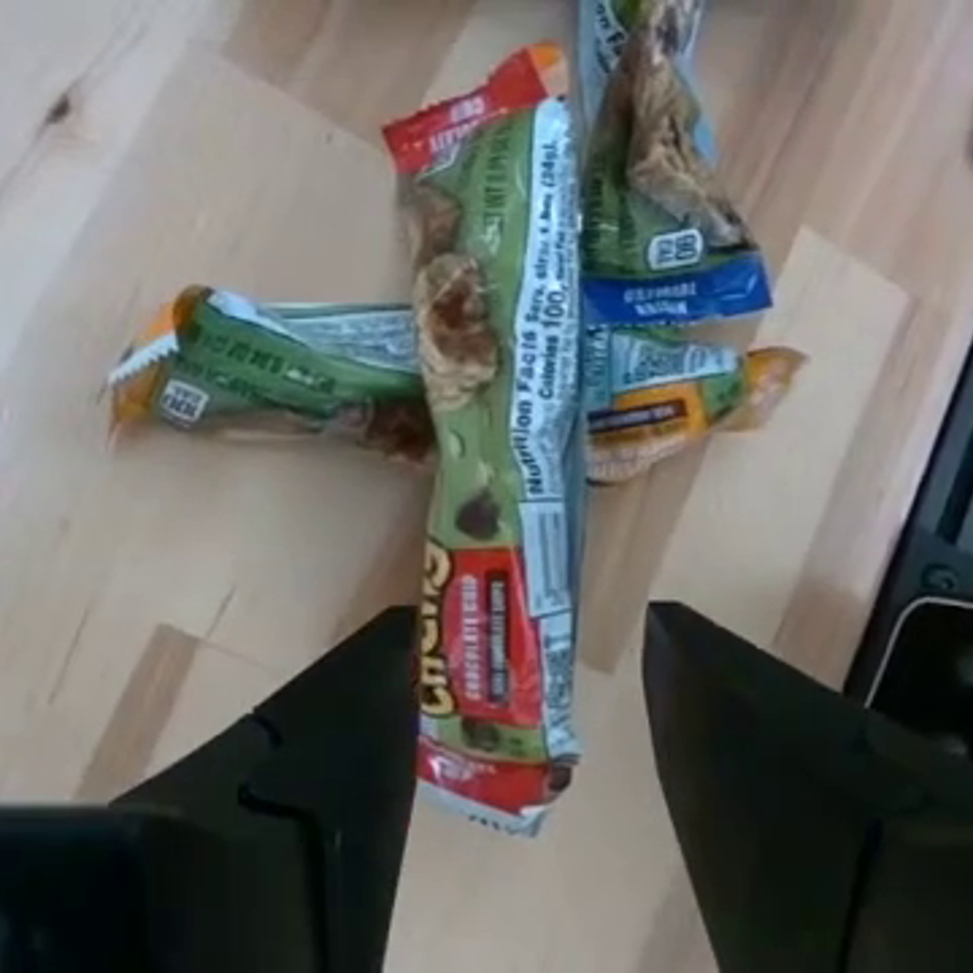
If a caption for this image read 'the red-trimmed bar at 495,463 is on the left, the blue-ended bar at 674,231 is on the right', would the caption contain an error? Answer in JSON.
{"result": "no"}
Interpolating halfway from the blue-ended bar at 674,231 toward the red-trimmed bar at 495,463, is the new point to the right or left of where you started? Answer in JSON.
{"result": "left"}
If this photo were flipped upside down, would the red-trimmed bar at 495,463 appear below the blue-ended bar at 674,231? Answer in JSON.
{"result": "no"}
